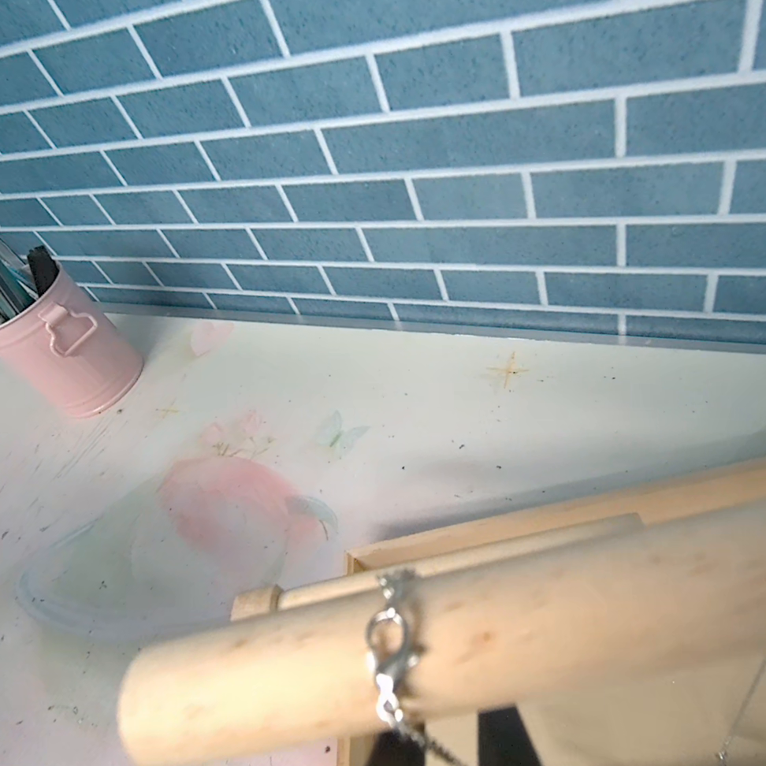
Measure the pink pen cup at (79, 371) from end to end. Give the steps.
Real span ≈ 11.3 cm
Edges: (25, 310), (110, 406)
Span in the image = sqrt((110 - 25)^2 + (406 - 310)^2) = 128 px
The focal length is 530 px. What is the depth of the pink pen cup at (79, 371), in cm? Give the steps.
Depth = focal length * real span / span in the image = 530 * 11.3 / 128 = 46.8 cm
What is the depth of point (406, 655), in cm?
7.9
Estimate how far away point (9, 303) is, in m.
0.44
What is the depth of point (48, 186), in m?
0.56
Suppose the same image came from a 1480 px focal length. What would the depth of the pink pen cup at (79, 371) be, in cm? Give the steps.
Depth = focal length * real span / span in the image = 1480 * 11.3 / 128 = 130.7 cm
